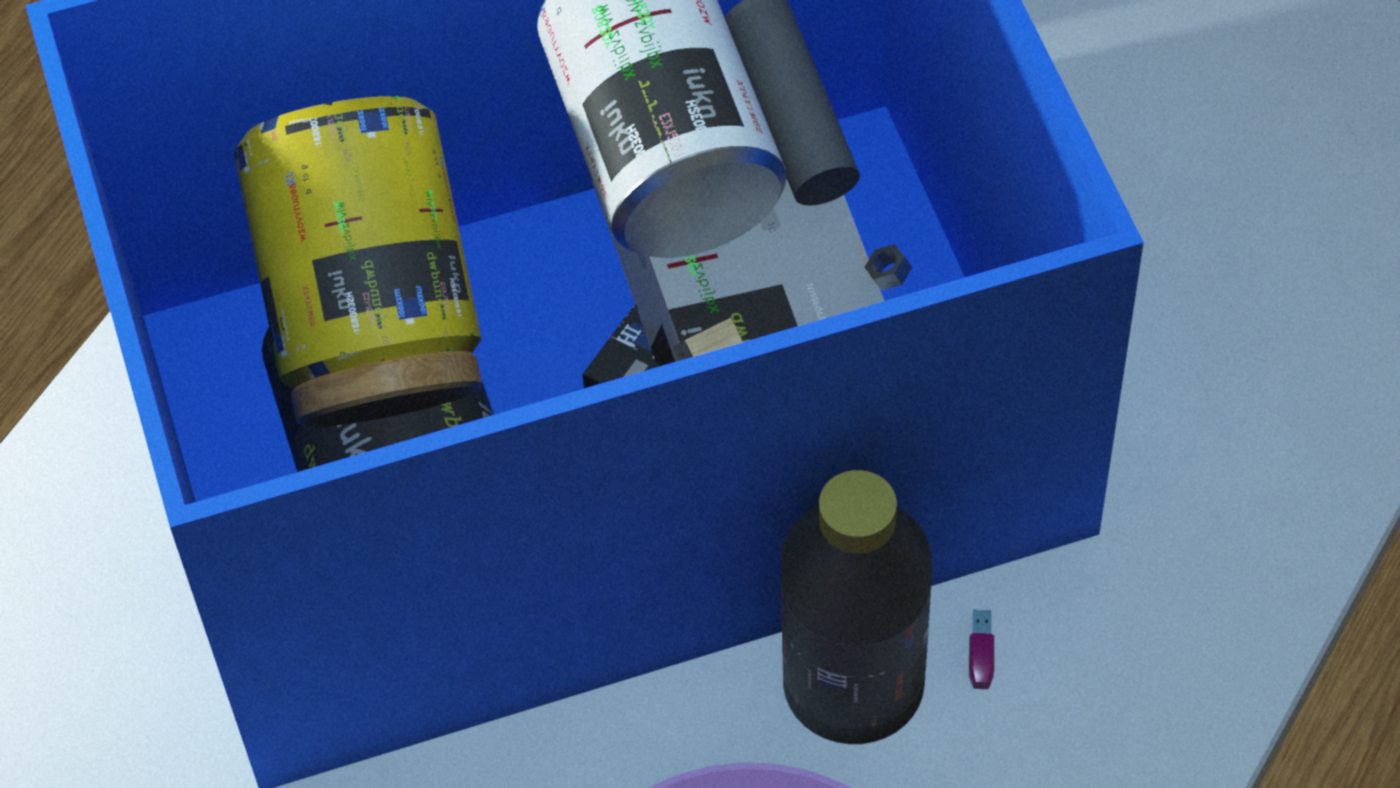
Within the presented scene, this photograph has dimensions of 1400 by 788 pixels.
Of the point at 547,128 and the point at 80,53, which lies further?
the point at 547,128

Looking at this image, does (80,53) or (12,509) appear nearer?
(80,53)

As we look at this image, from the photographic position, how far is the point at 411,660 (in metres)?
1.269

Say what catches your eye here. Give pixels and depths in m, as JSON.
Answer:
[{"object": "bottle", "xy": [855, 612], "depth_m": 1.233}, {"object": "jar", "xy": [360, 260], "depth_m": 1.237}]

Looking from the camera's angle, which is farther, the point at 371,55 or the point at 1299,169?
the point at 1299,169

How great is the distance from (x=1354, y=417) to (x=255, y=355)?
1.637 feet

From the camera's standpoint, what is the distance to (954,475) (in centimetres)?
128.9

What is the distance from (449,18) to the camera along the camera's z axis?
4.426 ft

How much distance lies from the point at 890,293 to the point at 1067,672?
0.208 m

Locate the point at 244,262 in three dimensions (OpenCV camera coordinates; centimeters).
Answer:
(-21.0, -6.1, 144.1)

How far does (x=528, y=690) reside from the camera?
1.322 metres

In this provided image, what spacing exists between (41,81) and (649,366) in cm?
148.5

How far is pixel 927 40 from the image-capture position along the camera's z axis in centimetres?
139.0

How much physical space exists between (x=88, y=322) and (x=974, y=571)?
1.345 m

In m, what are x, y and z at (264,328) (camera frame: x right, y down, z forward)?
(-0.201, -0.030, 1.444)

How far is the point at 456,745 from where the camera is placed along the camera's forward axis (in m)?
1.328

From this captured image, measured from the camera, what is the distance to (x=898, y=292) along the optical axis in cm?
144.4

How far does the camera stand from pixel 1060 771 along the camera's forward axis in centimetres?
131.3
